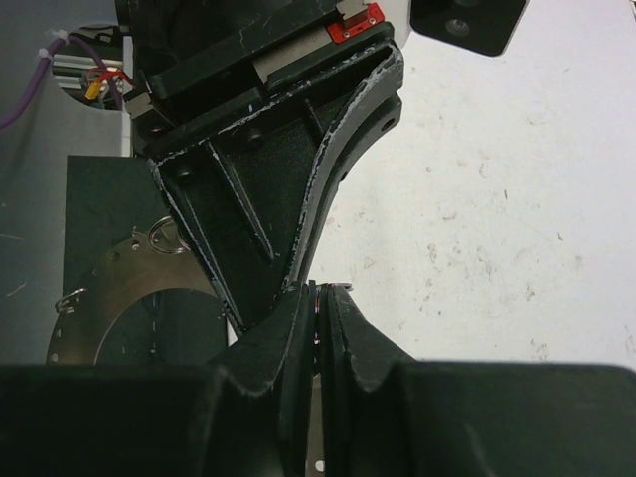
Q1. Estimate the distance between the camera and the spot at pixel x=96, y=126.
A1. 0.399 metres.

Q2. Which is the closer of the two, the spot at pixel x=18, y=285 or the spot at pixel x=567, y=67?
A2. The spot at pixel x=18, y=285.

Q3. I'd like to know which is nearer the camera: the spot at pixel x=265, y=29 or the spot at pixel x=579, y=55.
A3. The spot at pixel x=265, y=29.

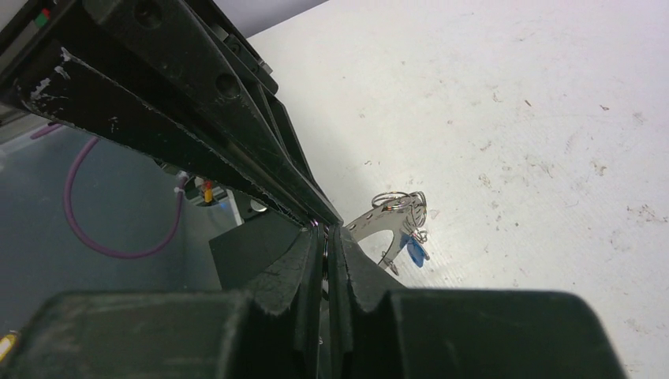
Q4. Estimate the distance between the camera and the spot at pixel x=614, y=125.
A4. 0.435 metres.

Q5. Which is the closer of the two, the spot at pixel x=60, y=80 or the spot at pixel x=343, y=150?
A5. The spot at pixel x=60, y=80.

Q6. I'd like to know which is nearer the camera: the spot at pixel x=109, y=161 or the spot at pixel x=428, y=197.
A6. The spot at pixel x=428, y=197.

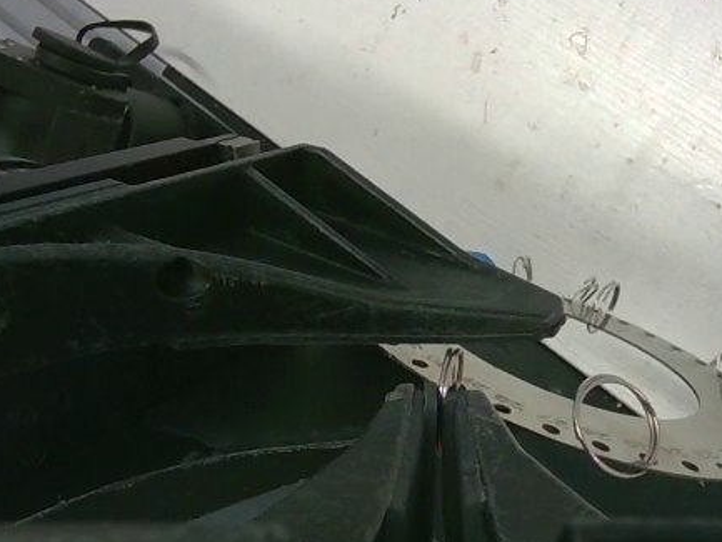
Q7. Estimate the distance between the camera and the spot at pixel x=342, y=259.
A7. 0.161 metres.

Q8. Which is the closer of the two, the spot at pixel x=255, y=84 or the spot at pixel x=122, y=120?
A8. The spot at pixel x=122, y=120.

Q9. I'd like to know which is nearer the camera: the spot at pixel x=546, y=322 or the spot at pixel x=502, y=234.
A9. The spot at pixel x=546, y=322.

